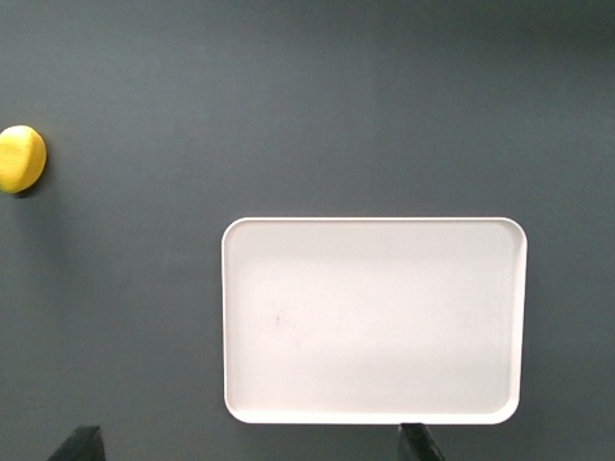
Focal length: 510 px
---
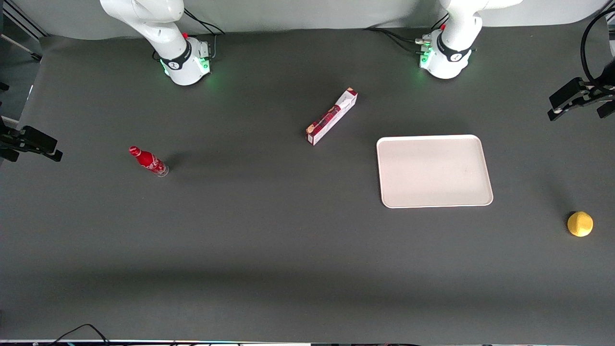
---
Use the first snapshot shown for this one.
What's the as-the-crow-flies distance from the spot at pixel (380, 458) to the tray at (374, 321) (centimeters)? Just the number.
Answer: 18
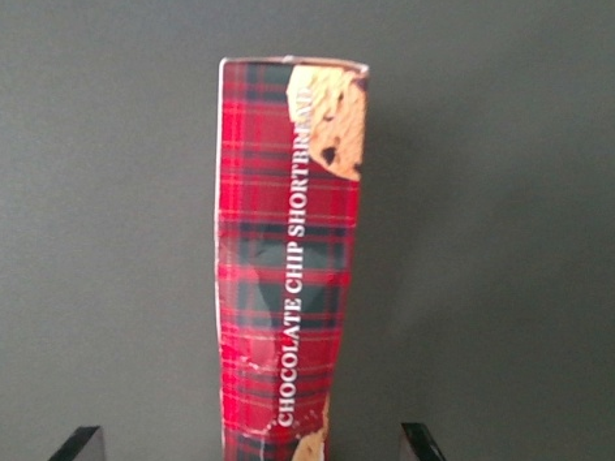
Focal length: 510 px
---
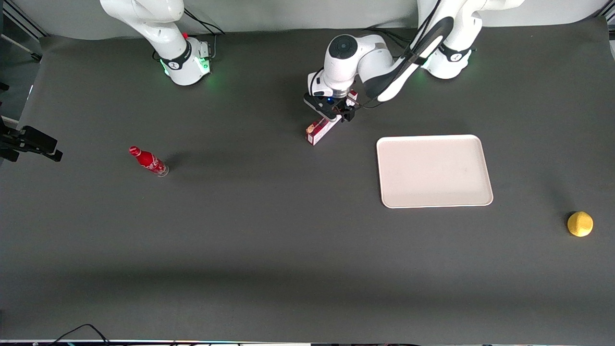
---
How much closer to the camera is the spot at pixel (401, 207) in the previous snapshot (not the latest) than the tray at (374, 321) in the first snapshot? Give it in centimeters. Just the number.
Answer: 38
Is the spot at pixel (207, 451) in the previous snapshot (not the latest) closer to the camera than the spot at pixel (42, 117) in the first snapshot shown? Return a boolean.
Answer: true
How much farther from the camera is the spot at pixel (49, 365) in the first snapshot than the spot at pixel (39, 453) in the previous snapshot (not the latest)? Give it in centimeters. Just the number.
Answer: 37
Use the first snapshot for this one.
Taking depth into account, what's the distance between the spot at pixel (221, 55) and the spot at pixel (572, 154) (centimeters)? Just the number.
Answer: 42
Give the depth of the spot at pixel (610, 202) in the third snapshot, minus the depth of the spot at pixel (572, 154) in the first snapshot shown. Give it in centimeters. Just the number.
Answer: -36
